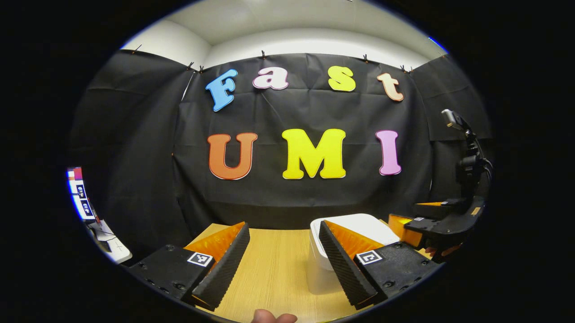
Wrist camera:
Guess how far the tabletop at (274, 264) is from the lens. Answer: Approximately 436 mm.
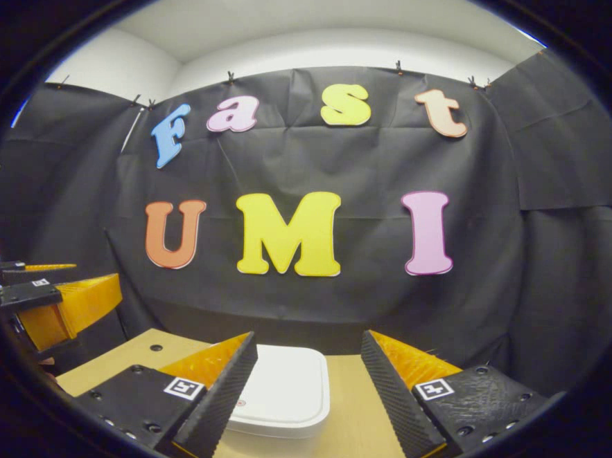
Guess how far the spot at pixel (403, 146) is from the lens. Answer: Approximately 668 mm.
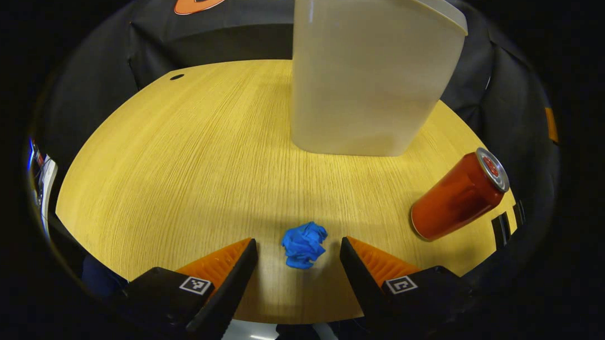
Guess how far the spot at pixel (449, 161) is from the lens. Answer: Approximately 238 mm.
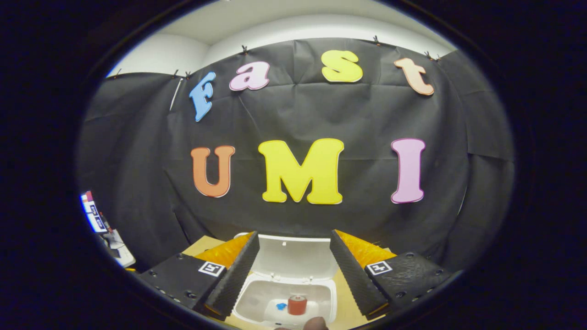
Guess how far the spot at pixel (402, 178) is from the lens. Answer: Approximately 468 mm.
